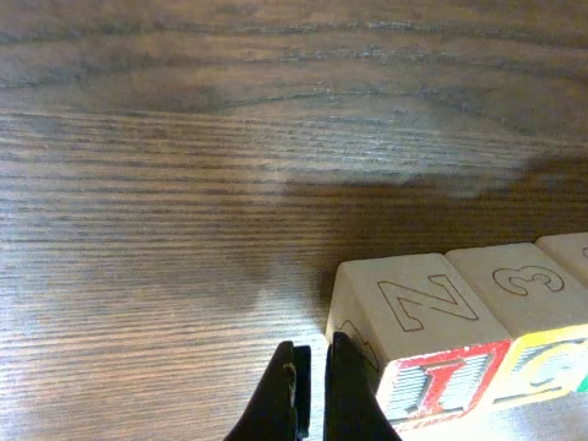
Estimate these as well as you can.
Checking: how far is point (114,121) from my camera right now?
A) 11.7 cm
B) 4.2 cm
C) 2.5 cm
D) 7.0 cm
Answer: D)
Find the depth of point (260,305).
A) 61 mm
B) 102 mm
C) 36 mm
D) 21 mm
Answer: B)
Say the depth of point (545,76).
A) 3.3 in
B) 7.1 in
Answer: A)
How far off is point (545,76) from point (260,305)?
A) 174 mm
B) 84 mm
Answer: B)
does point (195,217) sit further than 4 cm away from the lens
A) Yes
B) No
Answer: A)
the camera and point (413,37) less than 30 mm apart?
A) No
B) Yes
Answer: A)
